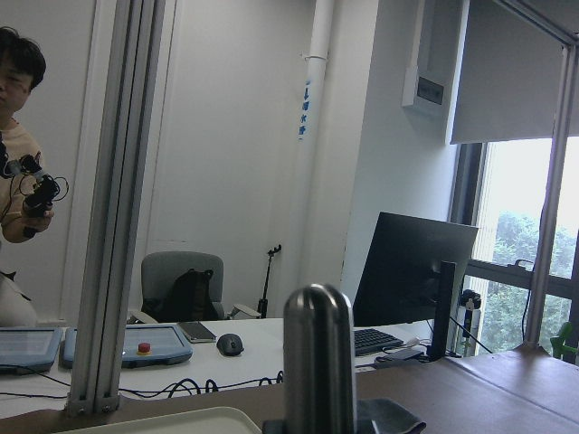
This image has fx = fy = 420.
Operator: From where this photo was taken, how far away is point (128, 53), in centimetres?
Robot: 58.1 cm
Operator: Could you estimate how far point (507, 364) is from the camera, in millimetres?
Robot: 1085 mm
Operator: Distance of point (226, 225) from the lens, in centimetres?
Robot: 291.7 cm
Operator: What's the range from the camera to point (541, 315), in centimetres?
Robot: 123.4 cm
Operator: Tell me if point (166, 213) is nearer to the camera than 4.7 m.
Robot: yes
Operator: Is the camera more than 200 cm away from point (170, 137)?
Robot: yes
